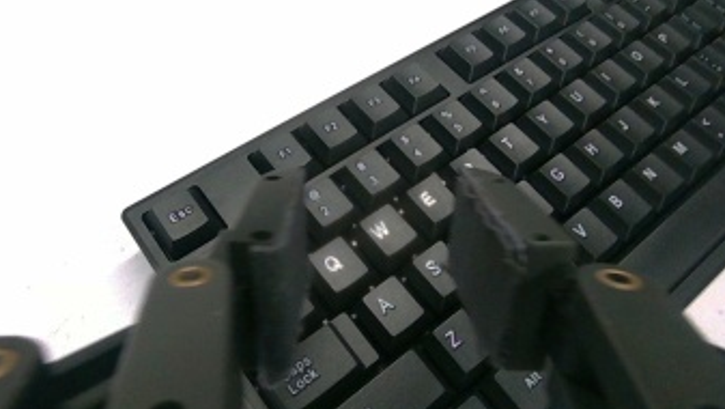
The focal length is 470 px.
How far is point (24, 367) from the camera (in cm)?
5.9
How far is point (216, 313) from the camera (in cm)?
7.0
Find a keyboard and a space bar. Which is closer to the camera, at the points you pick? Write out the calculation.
Keyboard: pixel (616, 97), depth ≈ 17.3 cm
Space bar: pixel (698, 224), depth ≈ 15.2 cm
Compare the depths: 15.2 < 17.3
Closer: space bar
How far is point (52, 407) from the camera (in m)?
0.064
